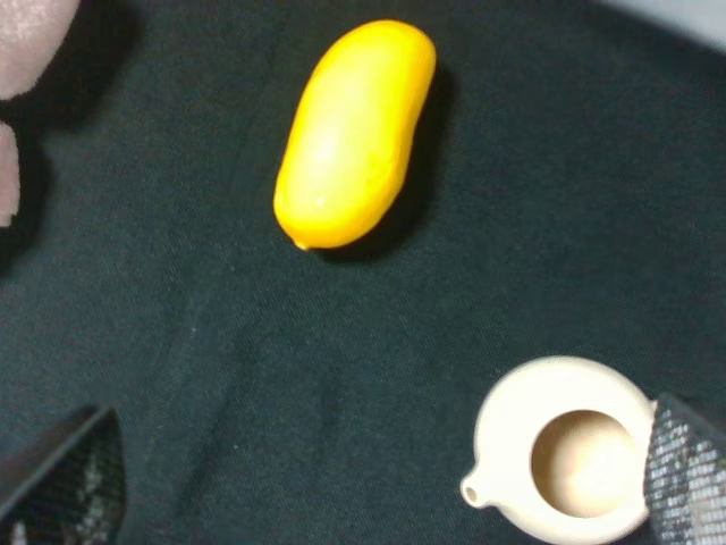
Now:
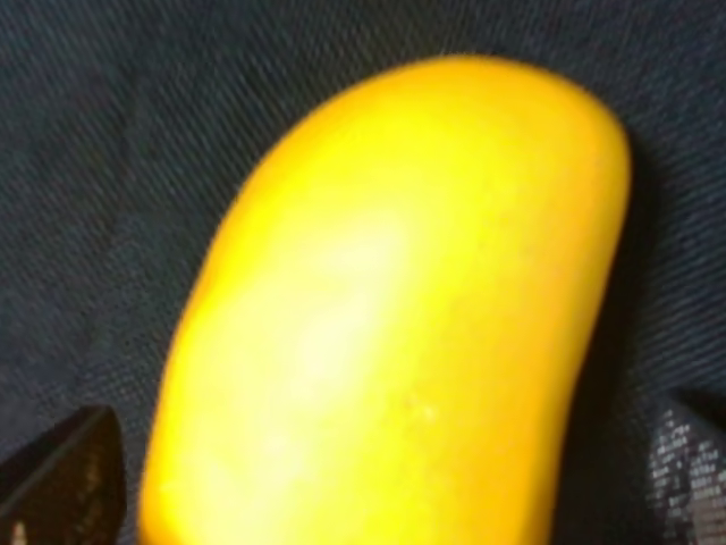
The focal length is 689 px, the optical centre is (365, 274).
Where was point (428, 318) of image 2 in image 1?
[380, 75]
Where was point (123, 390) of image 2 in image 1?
[261, 143]
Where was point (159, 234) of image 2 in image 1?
[282, 86]
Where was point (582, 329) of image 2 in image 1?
[421, 93]
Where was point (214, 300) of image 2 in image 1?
[321, 73]
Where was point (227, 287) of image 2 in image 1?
[325, 69]
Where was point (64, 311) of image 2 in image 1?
[242, 112]
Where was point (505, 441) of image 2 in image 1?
[398, 109]
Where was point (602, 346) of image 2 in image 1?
[436, 134]
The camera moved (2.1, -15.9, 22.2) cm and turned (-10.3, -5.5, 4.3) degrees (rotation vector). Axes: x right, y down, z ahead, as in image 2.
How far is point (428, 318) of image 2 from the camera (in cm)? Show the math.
Same point in image 1: (380, 75)
Lens distortion: small
With the camera's turn undone = (380, 75) rotated by (10.3, 5.5, -4.3) degrees = (429, -73)
Shift in y = -73 - 318 = -391 px
Pixels from centre = -73 - 274 = -347 px
Depth = (focal length × move down - pixels from centre × move ahead) / shift = (689 × (-15.9) - (-347) × 22.2) / (-391) = (-10955.1 - (-7703.4)) / (-391) = -3251.7 / (-391) = 8.3 cm
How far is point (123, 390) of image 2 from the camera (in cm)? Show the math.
Same point in image 1: (261, 143)
Lens distortion: small
With the camera's turn undone = (261, 143) rotated by (10.3, 5.5, -4.3) degrees = (310, 17)
Shift in y = 17 - 390 = -373 px
Pixels from centre = 17 - 274 = -257 px
Depth = (focal length × move down - pixels from centre × move ahead) / shift = (689 × (-15.9) - (-257) × 22.2) / (-373) = (-10955.1 - (-5705.4)) / (-373) = -5249.7 / (-373) = 14.1 cm
